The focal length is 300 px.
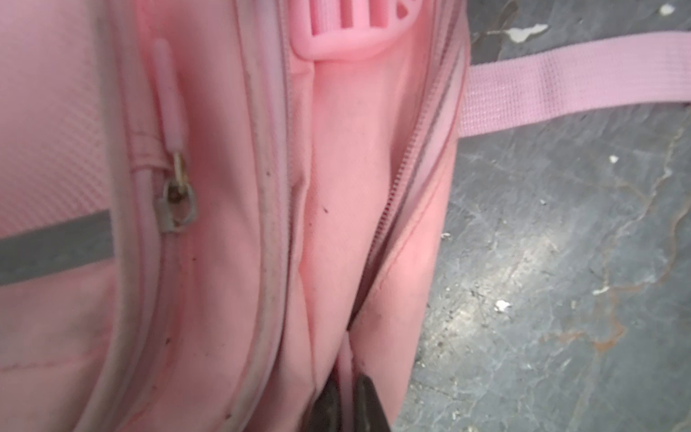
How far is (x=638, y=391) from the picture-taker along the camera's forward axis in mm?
120

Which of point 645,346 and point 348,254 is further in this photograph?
point 645,346

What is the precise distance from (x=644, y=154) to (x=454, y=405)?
123 millimetres

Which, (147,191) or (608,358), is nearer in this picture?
(147,191)

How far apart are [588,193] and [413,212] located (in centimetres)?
8.2

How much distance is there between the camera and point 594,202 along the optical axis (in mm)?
120

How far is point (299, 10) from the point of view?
0.287 ft

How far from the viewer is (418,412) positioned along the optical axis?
0.125 meters

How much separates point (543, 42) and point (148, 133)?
0.471 feet

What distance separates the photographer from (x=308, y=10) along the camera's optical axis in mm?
87

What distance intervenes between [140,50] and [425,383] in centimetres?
14.5

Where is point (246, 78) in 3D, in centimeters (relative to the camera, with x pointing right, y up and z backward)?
(-2.6, 3.4, -8.1)

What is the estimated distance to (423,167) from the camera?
9.5 cm

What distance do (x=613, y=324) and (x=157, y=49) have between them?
7.25 inches

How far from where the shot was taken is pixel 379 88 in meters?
0.093

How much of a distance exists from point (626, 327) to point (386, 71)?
0.442ft

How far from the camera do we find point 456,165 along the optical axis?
0.123 metres

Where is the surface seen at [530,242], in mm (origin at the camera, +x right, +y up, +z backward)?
(76, -10, -122)

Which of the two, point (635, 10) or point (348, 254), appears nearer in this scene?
point (348, 254)

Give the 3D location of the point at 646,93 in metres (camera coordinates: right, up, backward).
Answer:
(0.119, 0.045, -0.117)

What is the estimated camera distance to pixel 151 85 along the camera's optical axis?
0.078 meters
